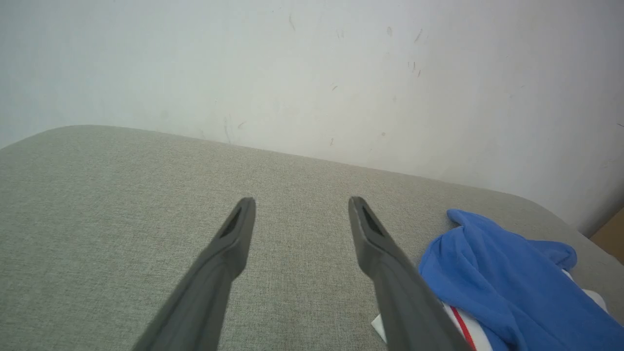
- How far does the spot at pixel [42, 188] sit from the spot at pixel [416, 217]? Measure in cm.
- Estimated: 46.2 cm.
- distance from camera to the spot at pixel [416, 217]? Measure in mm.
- Maybe 348 mm.
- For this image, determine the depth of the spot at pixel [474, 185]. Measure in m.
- Depth: 0.710 m.
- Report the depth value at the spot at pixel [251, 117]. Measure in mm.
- The camera is 580 mm from the spot at pixel [251, 117].
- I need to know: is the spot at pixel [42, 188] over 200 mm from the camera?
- yes
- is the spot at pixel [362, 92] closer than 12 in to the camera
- no
